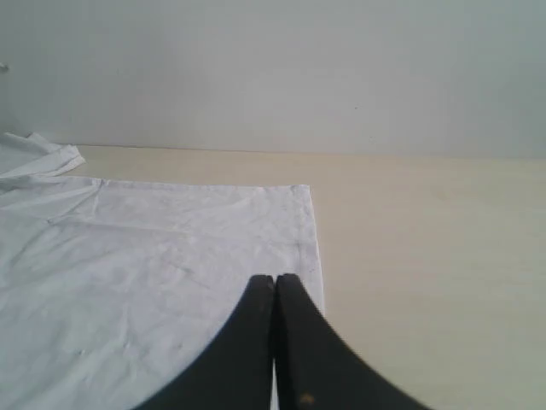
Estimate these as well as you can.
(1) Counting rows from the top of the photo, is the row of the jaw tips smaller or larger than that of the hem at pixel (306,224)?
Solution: larger
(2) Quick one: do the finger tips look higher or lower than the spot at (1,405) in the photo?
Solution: higher
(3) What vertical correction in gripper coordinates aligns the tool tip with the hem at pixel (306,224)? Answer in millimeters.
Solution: 143 millimeters down
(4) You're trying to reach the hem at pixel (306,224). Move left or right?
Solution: right
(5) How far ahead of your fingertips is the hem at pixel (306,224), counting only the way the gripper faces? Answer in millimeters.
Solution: about 358 millimeters
